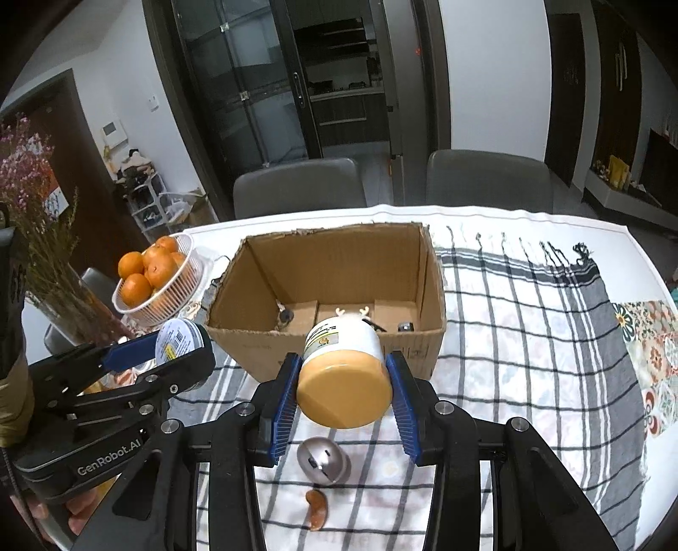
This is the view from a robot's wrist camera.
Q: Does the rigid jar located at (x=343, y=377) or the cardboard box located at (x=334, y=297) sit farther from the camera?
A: cardboard box
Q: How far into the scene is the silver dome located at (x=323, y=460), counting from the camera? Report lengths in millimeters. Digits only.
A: 245
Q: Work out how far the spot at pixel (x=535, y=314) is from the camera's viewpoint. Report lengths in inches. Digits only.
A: 13.4
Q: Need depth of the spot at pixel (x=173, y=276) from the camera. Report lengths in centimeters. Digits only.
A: 44.6
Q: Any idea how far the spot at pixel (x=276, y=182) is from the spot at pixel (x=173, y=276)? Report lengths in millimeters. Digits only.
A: 362
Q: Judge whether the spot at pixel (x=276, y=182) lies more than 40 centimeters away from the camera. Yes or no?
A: yes
